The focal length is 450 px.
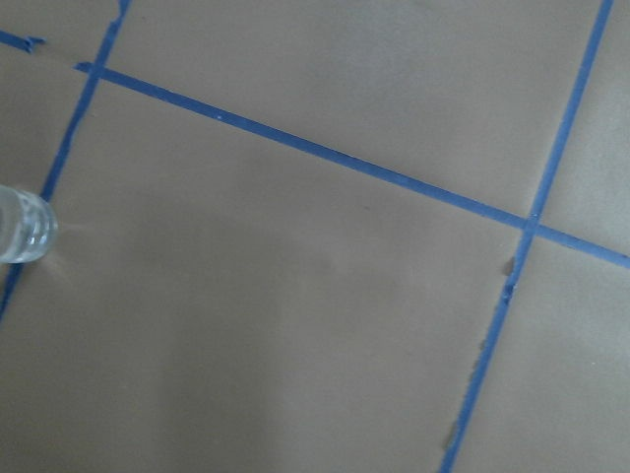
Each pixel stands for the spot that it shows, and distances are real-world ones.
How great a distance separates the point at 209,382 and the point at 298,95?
258mm

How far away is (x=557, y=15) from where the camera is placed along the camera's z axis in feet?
1.335

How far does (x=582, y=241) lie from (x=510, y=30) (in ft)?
0.651

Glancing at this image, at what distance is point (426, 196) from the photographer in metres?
0.397

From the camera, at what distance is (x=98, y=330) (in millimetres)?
384

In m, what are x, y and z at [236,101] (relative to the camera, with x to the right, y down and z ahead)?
(-0.069, -0.116, 0.394)

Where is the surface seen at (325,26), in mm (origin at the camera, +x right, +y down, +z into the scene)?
(8, -183, 399)

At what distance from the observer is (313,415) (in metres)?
0.388

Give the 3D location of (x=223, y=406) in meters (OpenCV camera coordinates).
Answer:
(-0.078, 0.145, 0.385)

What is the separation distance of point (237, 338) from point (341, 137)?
195mm

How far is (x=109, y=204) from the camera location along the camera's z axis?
388 millimetres

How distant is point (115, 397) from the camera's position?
38.2 cm

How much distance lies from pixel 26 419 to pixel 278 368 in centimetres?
21.4

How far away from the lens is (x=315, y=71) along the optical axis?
0.398 m

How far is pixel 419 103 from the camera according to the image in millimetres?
400

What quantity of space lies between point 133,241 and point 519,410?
362 mm

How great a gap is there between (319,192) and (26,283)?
25.9cm

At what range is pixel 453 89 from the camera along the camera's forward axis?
0.401 metres
